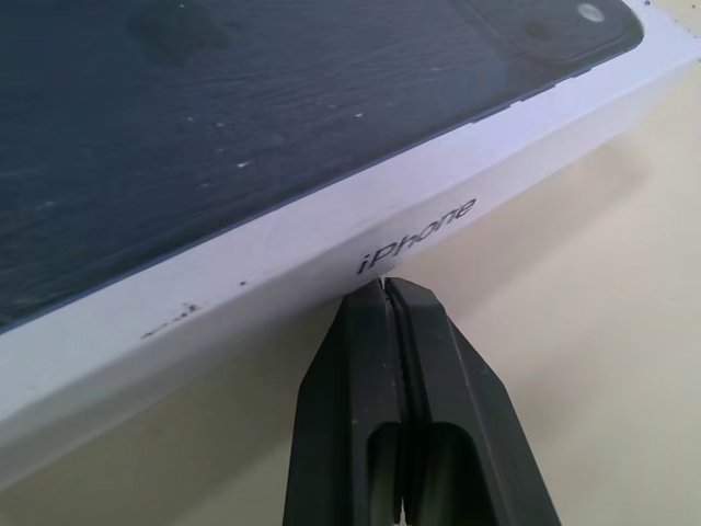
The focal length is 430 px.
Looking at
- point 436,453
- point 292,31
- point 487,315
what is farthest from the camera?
point 487,315

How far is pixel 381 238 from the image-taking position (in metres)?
0.073

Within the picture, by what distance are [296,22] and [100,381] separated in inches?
2.70

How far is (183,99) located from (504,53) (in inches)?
2.56

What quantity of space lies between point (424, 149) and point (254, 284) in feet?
0.121

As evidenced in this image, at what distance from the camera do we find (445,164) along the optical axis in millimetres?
73

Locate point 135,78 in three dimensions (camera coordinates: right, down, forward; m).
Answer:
(-0.033, -0.029, 0.067)

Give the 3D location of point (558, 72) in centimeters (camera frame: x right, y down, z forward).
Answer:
(4.5, -4.0, 9.1)

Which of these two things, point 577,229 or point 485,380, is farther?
point 577,229

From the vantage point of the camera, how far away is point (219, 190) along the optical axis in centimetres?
6.3

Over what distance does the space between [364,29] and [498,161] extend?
3.7cm

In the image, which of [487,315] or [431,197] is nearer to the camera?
[431,197]

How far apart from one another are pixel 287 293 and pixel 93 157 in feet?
0.112

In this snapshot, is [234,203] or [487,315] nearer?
[234,203]

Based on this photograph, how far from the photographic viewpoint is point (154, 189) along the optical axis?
0.200ft

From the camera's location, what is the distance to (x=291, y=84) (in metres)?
0.073

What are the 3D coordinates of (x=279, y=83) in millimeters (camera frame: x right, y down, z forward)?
(-11, -30, 73)

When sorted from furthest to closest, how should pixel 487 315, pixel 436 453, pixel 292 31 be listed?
pixel 487 315 > pixel 292 31 > pixel 436 453

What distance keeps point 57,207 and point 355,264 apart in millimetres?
45

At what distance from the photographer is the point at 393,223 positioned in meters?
0.070

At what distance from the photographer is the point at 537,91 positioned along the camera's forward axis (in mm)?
87

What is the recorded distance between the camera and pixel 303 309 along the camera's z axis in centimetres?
7.9

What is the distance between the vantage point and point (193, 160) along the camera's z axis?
0.209 ft
